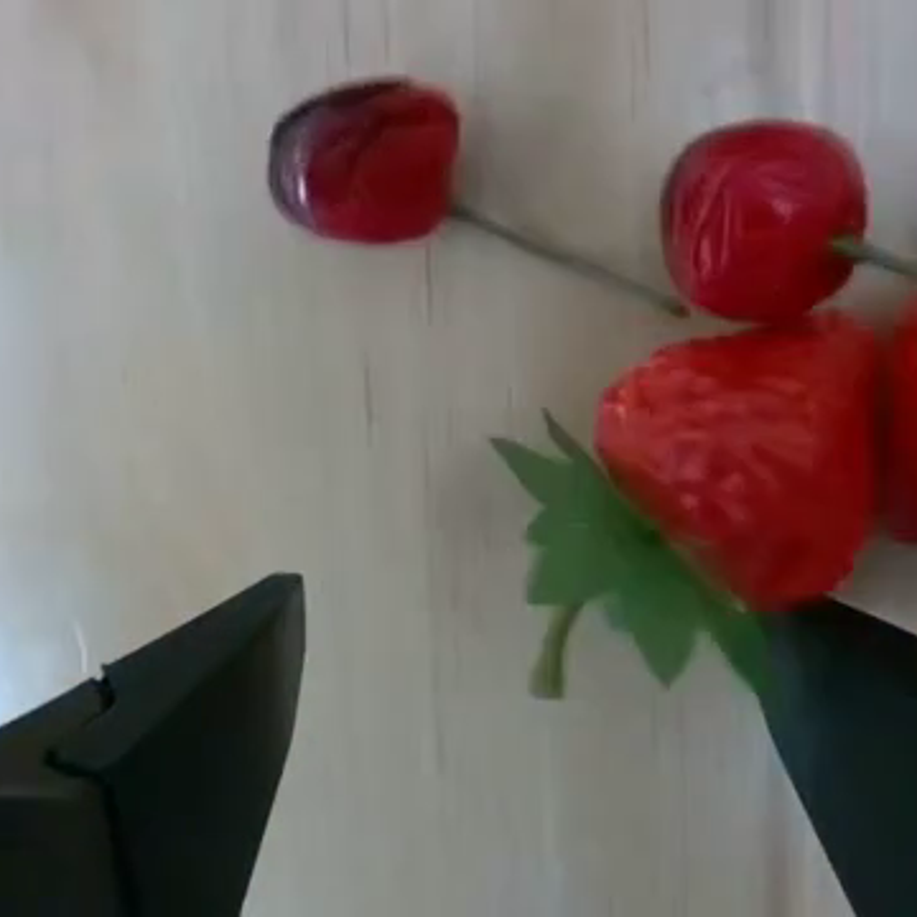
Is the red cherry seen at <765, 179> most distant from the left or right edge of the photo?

left

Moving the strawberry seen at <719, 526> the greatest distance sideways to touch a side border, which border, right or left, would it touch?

left

